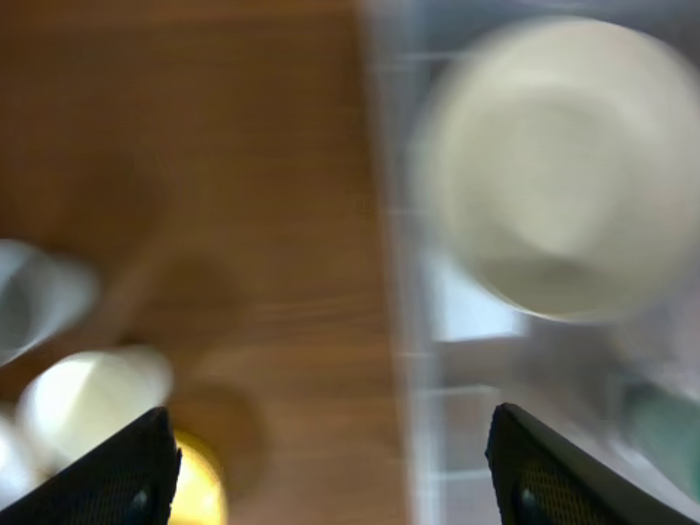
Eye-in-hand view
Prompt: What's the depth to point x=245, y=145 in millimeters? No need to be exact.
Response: 395 mm.

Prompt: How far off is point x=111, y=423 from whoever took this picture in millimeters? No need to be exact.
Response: 379 mm.

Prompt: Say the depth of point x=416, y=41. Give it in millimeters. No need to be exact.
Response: 399 mm.

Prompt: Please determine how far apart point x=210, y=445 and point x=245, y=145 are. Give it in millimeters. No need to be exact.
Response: 255 mm.

